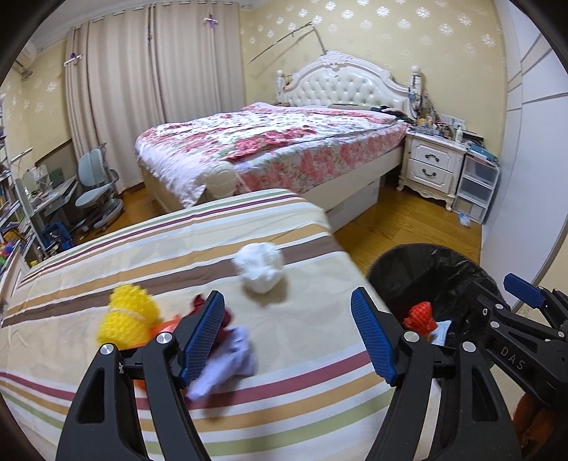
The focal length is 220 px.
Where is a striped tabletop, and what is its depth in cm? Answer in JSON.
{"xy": [107, 270], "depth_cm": 24.8}
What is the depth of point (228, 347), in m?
0.147
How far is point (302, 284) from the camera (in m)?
0.221
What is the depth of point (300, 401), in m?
0.127
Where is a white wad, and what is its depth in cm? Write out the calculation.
Position in the image: (259, 266)
Endpoints: (249, 244), (271, 288)
Span in pixels = √((271 - 249)² + (288 - 244)²) = 49 px
Real span ≈ 5.0 cm
Distance = focal length × real span / span in pixels = 220 × 5.0 / 49 = 22.4 cm
